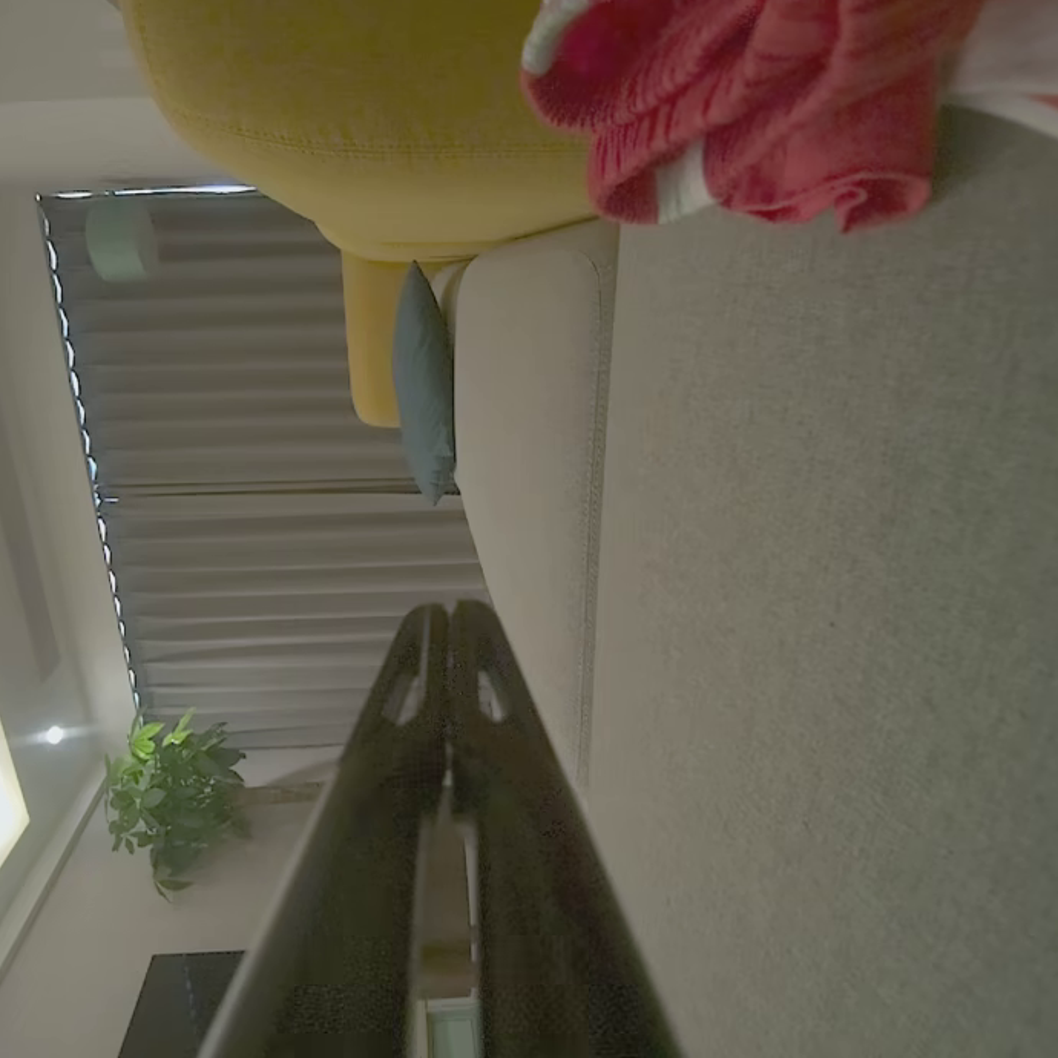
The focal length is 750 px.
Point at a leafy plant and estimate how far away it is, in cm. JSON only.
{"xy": [172, 784], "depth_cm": 361.1}
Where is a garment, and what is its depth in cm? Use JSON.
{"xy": [738, 66], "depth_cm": 11.7}
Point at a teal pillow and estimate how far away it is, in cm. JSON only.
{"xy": [423, 358], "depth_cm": 175.2}
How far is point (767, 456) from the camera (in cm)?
21.9
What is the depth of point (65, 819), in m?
3.810
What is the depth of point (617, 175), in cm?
15.8
